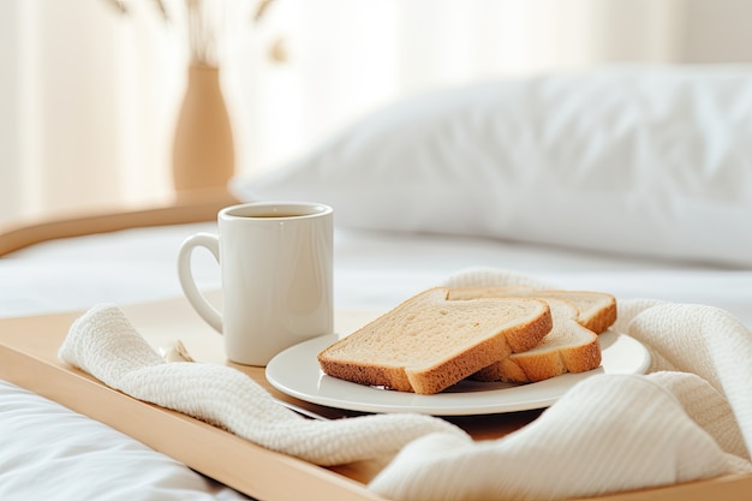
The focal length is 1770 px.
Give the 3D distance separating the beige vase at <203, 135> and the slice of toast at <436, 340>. My estimate is 1603 millimetres.
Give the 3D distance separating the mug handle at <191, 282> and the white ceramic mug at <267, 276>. My estimate is 94 millimetres.
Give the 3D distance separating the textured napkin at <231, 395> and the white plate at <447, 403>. My estimate is 120 millimetres.
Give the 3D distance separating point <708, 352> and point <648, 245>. My estimate is 750 millimetres.
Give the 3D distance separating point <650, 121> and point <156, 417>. My estimate is 932 millimetres.
